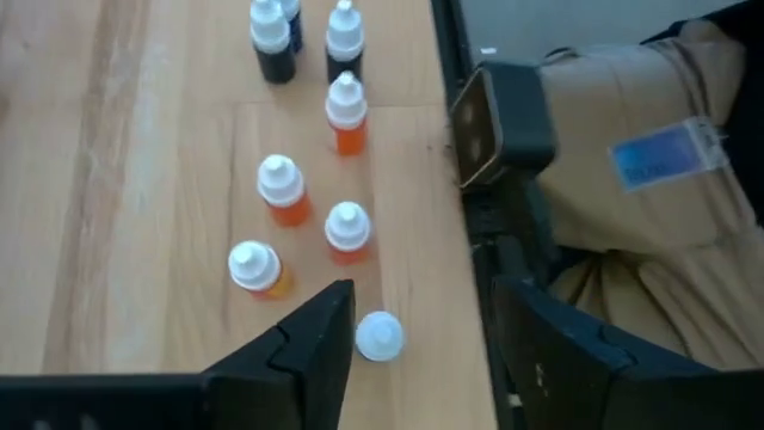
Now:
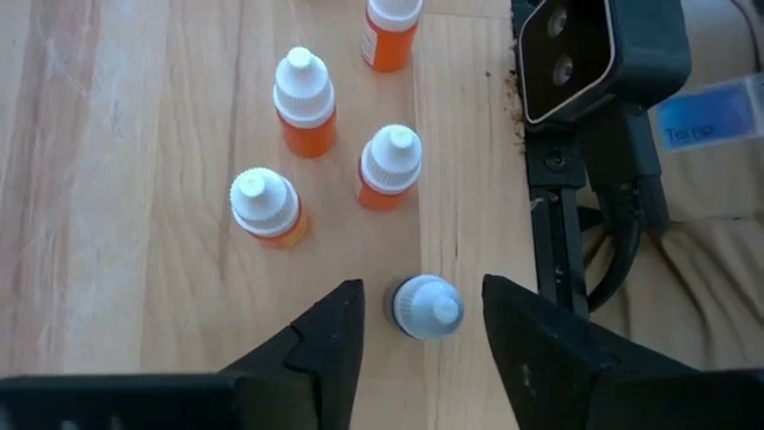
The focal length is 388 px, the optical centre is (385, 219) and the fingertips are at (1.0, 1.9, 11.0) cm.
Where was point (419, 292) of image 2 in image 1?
[374, 327]
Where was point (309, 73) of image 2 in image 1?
[282, 171]
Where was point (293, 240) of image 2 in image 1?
[278, 292]
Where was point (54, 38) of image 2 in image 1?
[95, 150]
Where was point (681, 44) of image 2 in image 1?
[547, 127]
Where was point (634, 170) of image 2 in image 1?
[531, 219]
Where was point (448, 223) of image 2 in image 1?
[403, 269]
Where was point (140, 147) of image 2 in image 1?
[159, 226]
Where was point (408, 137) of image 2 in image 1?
[353, 212]
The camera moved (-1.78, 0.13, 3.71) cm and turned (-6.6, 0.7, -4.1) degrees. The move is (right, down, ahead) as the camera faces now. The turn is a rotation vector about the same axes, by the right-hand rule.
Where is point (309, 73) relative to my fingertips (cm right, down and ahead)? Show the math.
Match in image 1: (282, 171)
Lens distortion: small
Without the rotation = (282, 171) rotated by (6.6, -0.7, 4.1) degrees = (280, 117)
Disparity in y = 117 - 73 = 44 px
Pixels from centre = 117 - 219 = -102 px
Depth = (focal length * move down - pixels from centre * move ahead) / disparity = (388 * 0.13 - (-102) * 3.71) / 44 = (50.44 - (-378.42)) / 44 = 428.86 / 44 = 9.7 cm
Right of the camera = (x - centre x) * depth / focal length = (309 - 385) * 9.7 / 388 = -1.9 cm
Down from the camera = (y - centre y) * depth / focal length = (73 - 219) * 9.7 / 388 = -3.6 cm
From the fingertips = (right, down, depth) - fingertips = (-1.9, -3.6, 9.7) - (1.0, 1.9, 11.0) = (-2.9, -5.5, -1.3) cm
Would the fingertips close on that exact spot? no
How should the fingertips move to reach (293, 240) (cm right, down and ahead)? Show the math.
Match in image 1: (278, 292)
Lens distortion: small
Without the rotation = (278, 292) rotated by (6.6, -0.7, 4.1) degrees = (271, 239)
Disparity in x = 271 - 293 = -22 px
Pixels from centre = 271 - 385 = -114 px
Depth = (focal length * move right - pixels from centre * move ahead) / disparity = (388 * (-1.78) - (-114) * 3.71) / (-22) = (-690.64 - (-422.94)) / (-22) = -267.7 / (-22) = 12.2 cm
Right of the camera = (x - centre x) * depth / focal length = (293 - 385) * 12.2 / 388 = -2.9 cm
Down from the camera = (y - centre y) * depth / focal length = (240 - 219) * 12.2 / 388 = 0.7 cm
From the fingertips = (right, down, depth) - fingertips = (-2.9, 0.7, 12.2) - (1.0, 1.9, 11.0) = (-3.9, -1.2, 1.2) cm
Would the fingertips close on that exact spot? no
